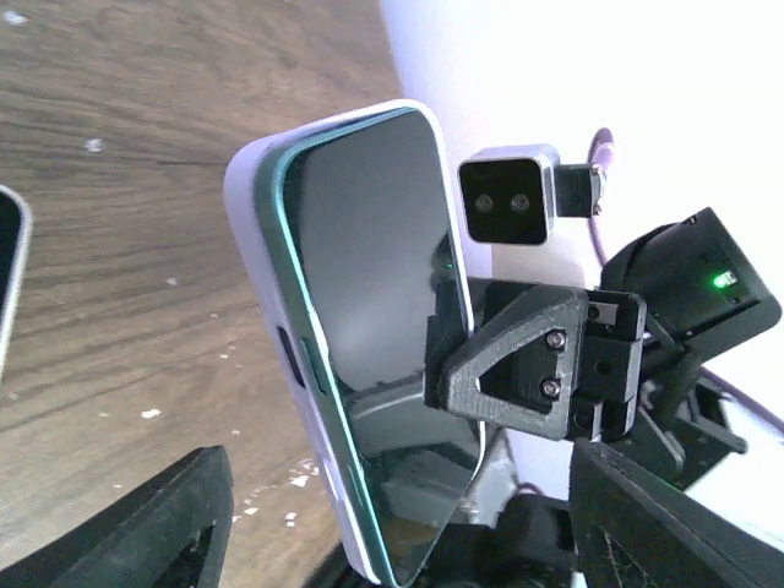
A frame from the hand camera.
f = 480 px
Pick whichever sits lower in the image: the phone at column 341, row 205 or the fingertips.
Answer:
the fingertips
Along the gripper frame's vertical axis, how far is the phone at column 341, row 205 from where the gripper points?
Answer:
42 millimeters up
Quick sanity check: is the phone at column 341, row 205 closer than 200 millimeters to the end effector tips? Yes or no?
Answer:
yes
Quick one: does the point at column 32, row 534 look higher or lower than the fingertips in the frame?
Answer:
lower
